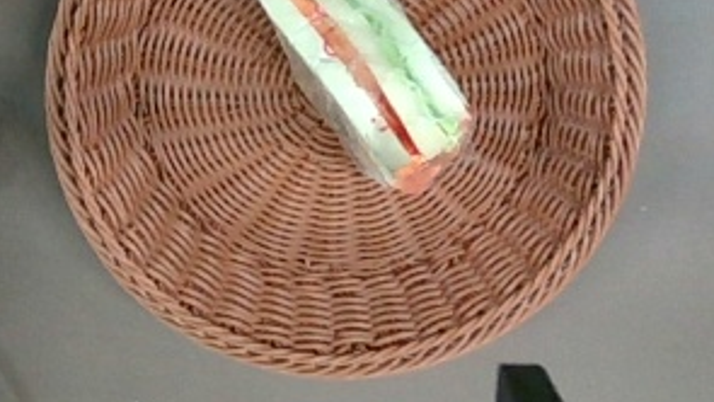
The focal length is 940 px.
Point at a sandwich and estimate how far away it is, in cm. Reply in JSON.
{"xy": [357, 47], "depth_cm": 41.3}
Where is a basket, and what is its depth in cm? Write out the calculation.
Pixel: (146, 187)
Edge pixels: (47, 90), (645, 90)
Apparent span = 645 - 47 = 598 px
True span ~ 29.3 cm
Distance from the camera = focal length * true span / apparent span = 940 * 29.3 / 598 = 46.1 cm
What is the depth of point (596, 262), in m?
0.541
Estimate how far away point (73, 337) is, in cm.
55.5
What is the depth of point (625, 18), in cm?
44.7
